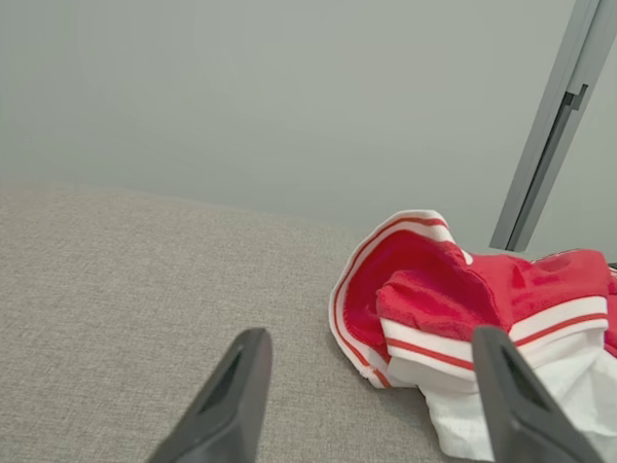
**Question:** In three-dimensional space, how far apart are point column 501, row 447 and point column 248, row 142? A rough figure will do.
**Answer:** approximately 70 cm

**Question:** How far is point column 582, row 303 from me, looking through this camera? A rough figure will do.
**Answer:** approximately 24 cm

**Question:** Give me the range from the camera to point column 101, row 245. A rough figure will do.
**Answer:** approximately 37 cm

